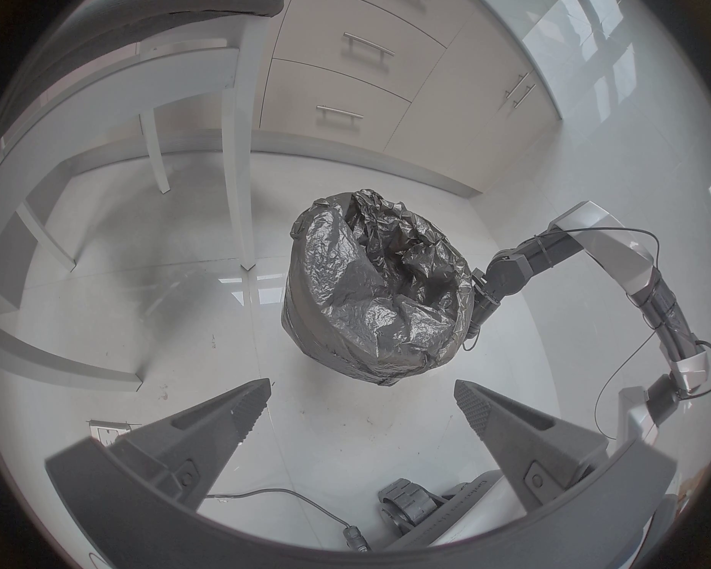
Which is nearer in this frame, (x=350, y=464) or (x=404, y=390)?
(x=350, y=464)

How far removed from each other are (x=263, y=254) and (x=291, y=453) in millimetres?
421

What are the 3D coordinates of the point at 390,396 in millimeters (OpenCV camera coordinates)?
(78, 250, 401)

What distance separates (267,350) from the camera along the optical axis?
353mm

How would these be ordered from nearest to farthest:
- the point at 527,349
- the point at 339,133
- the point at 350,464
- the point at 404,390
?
the point at 350,464 < the point at 404,390 < the point at 339,133 < the point at 527,349

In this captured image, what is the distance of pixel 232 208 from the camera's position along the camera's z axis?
26.3 centimetres

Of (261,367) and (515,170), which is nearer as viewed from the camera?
(261,367)

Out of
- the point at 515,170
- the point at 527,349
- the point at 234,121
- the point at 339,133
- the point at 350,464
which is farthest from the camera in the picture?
the point at 515,170

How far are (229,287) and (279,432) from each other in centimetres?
30.2

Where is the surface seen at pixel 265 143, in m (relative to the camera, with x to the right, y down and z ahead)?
(-0.320, -0.500, 0.571)

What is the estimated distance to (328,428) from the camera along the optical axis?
325mm

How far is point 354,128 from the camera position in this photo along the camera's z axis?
568mm

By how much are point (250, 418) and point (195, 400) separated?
0.335 meters

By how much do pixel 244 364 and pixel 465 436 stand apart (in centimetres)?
59.0

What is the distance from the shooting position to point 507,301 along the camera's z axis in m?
0.804

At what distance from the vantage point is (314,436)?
30.8cm

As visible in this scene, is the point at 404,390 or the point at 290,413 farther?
the point at 404,390

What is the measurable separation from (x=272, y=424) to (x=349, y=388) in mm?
167

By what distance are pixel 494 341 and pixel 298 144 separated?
1.033 metres

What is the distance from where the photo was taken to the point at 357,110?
50.9 centimetres

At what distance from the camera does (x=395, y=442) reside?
0.354 m

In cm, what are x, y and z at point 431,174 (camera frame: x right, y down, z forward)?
(39.4, -57.4, 90.7)

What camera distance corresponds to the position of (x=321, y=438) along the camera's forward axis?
12.22 inches
